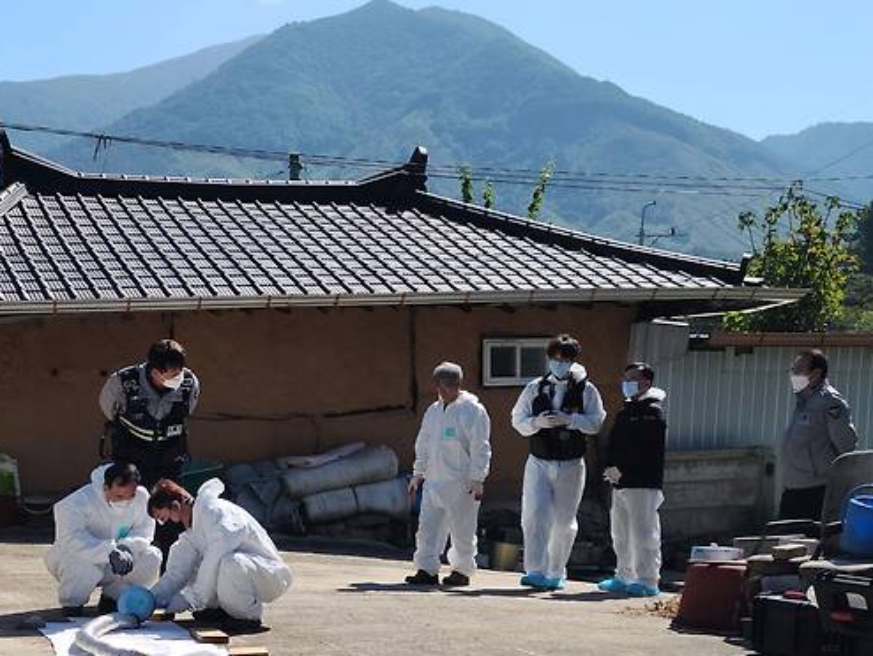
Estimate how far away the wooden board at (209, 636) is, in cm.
742.4
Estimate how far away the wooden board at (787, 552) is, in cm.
919.5
